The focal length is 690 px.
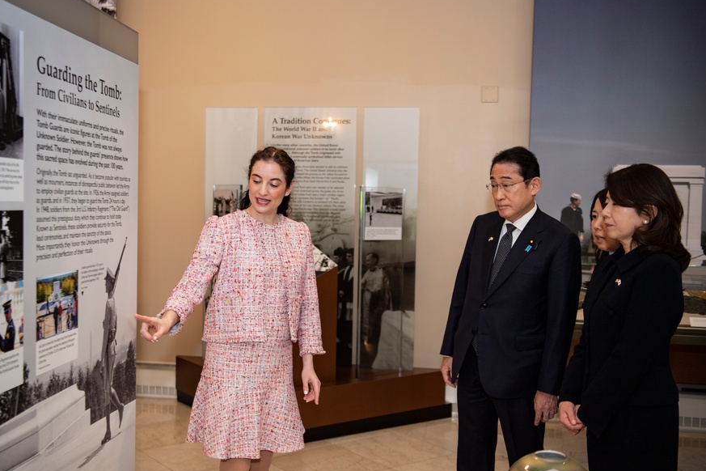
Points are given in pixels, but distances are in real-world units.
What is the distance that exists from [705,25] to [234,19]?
3854 mm

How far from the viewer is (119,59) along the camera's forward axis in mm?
2841

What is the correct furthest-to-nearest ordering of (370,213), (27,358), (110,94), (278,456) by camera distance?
(370,213), (278,456), (110,94), (27,358)

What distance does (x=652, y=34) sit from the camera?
5.58 meters

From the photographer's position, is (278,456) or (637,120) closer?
(278,456)

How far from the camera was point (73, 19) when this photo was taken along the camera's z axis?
8.06 ft

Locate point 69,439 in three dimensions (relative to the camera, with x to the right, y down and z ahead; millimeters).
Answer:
(-1047, 750, 2502)

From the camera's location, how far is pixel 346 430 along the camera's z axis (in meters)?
5.20

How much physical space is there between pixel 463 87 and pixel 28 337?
14.7ft

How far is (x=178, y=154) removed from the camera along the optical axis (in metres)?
6.23

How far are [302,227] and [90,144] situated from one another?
3.20ft

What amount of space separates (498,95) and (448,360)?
124 inches

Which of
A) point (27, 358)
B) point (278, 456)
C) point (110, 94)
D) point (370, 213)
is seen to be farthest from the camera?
point (370, 213)

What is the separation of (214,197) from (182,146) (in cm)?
76

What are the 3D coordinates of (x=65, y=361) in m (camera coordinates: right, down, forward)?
(-1.03, 0.45, 2.45)

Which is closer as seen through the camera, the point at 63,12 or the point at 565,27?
the point at 63,12

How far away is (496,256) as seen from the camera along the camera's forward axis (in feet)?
10.3

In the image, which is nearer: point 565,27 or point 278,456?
point 278,456

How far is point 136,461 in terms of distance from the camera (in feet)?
14.9

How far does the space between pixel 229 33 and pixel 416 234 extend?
243cm

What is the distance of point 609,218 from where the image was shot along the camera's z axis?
98.9 inches

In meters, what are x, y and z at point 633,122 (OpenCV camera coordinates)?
(2.25, -0.90, 5.61)

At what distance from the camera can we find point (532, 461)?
1.36 meters
